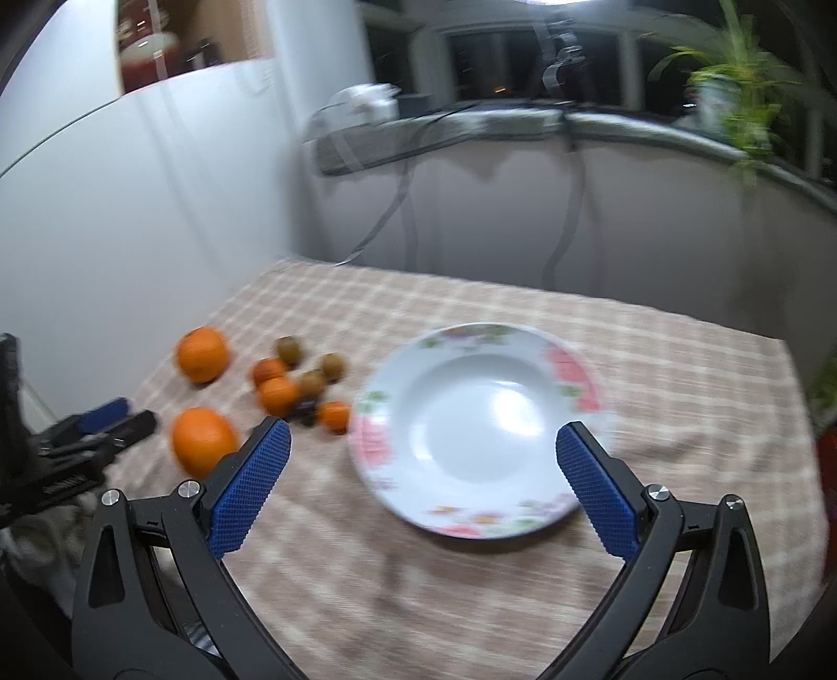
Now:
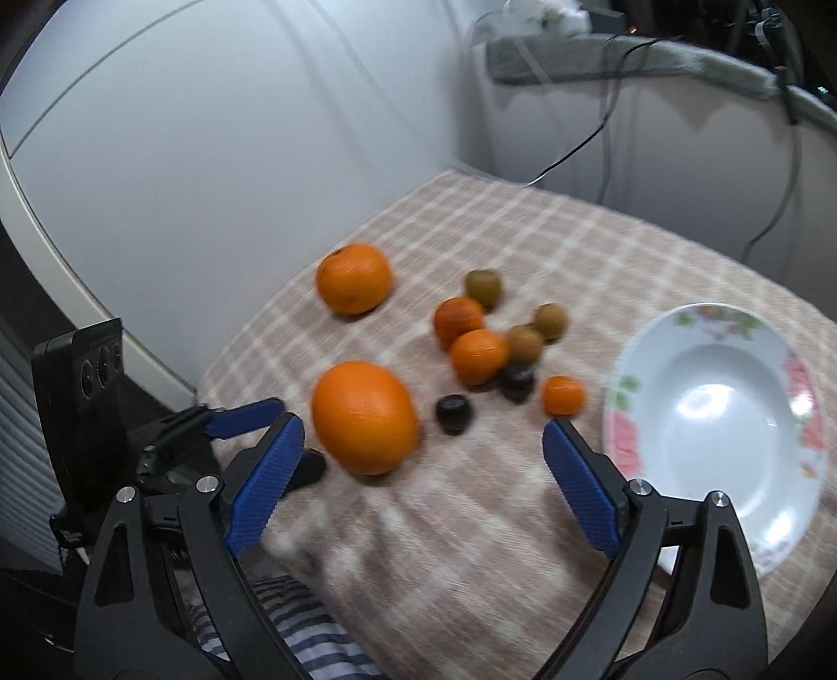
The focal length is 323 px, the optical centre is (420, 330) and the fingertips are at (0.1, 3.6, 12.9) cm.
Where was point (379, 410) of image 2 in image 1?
[207, 434]
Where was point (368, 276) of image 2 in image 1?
[209, 351]
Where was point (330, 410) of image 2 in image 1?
[180, 440]
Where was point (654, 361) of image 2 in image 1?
[404, 377]
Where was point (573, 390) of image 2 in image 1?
[341, 410]
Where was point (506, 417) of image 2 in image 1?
[300, 437]
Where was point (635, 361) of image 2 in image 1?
[383, 380]
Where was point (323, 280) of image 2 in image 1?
[179, 357]
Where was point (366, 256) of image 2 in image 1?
[208, 335]
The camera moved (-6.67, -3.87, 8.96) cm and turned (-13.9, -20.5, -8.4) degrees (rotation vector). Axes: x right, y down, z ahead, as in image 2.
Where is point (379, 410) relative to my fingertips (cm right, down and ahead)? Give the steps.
Same point in image 1: (207, 434)
Lens distortion: too large to triangulate
Depth by eye ≈ 16.9 cm
Right of the camera = (x - centre x) × depth / focal length = (379 - 420) × 16.9 / 323 = -2.1 cm
Down from the camera = (y - centre y) × depth / focal length = (410 - 330) × 16.9 / 323 = 4.2 cm
From the fingertips = (right, down, depth) - fingertips = (-2.1, 4.2, 16.9) - (0.1, 3.6, 12.9) = (-2.2, 0.6, 4.0) cm
Between the fingers? no
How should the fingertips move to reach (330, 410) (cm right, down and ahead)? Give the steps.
Same point in image 1: (180, 440)
Lens distortion: too large to triangulate
Depth by eye ≈ 17.0 cm
Right of the camera ≈ -5.0 cm
Down from the camera ≈ 4.5 cm
From the fingertips = (right, down, depth) - fingertips = (-5.0, 4.5, 17.0) - (0.1, 3.6, 12.9) = (-5.1, 0.9, 4.1) cm
Between the fingers? no
